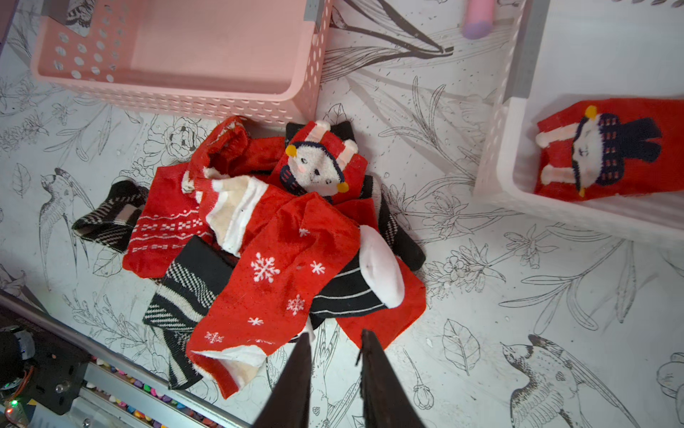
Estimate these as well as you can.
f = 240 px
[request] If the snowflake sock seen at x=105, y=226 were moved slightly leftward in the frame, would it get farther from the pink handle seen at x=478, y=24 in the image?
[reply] yes
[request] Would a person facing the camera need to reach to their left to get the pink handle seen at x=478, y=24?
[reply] yes
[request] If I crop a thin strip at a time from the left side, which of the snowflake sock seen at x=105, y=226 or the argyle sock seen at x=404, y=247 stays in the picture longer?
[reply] the argyle sock
